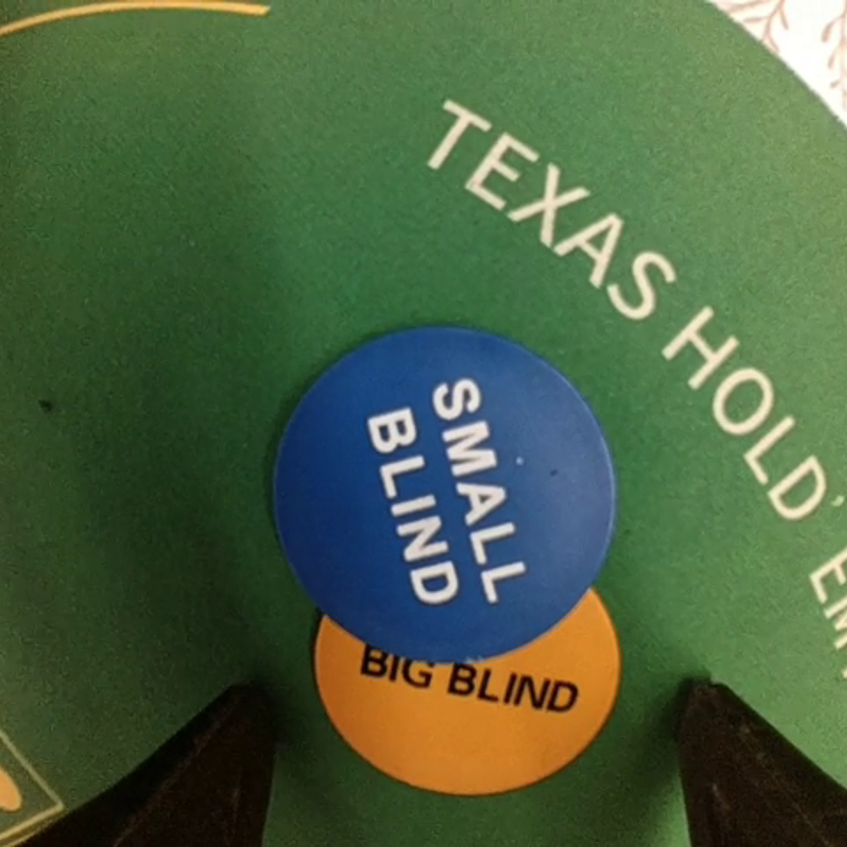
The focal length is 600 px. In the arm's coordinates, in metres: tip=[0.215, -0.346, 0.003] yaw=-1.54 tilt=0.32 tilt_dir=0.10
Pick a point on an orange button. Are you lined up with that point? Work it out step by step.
Orange button: pixel (484, 727)
Spot straight below the gripper: (474, 720)
Offset right in the image ~ 0.002 m
Offset up in the image ~ 0.001 m
Image right, in the arm's axes = (cos(yaw), sin(yaw)) = (cos(-1.54), sin(-1.54)) = (0.031, -1.000)
Image up, in the arm's axes = (-sin(yaw), cos(yaw)) = (1.000, 0.031)
Move = offset right * image right + offset up * image up = 0.002 * (0.031, -1.000) + 0.001 * (1.000, 0.031) = (0.001, -0.002) m
New position = tip + move = (0.215, -0.346) + (0.001, -0.002) = (0.216, -0.348) m
Distance to move = sqrt(0.001**2 + (-0.002)**2) = 0.002 m
Lined up (within 0.02 m)? 0.002 < 0.02, so yes
